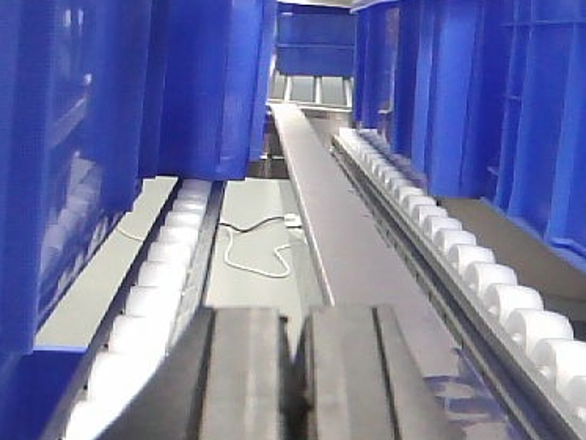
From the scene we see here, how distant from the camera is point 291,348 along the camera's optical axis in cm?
9.7

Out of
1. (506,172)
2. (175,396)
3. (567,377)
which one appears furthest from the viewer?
(506,172)

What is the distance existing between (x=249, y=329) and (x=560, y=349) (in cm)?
28.1

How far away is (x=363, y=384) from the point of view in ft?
0.292

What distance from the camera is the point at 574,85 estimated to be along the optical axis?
42.4 cm

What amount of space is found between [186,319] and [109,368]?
0.059m

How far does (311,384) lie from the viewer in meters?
0.089

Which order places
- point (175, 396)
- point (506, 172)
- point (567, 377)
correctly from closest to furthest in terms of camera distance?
point (175, 396) → point (567, 377) → point (506, 172)

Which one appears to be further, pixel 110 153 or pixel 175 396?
pixel 110 153

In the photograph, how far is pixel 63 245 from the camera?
1.008 ft

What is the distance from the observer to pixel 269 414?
8.3cm

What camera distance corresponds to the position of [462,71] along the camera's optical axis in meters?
0.601

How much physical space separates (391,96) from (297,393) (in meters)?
0.683

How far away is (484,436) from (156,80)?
30.5 centimetres

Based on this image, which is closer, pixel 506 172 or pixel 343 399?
pixel 343 399

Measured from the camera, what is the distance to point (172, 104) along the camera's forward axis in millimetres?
578

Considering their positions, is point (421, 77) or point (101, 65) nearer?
point (101, 65)

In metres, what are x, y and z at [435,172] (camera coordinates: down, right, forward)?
(-0.038, 0.113, 0.619)

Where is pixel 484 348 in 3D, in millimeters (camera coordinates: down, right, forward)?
(61, 92, 386)

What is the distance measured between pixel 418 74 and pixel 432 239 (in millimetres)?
167

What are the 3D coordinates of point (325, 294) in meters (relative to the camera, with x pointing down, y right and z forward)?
(0.037, 0.016, 0.392)

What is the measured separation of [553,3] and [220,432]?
43.5 cm

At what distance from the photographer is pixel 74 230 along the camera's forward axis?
325mm
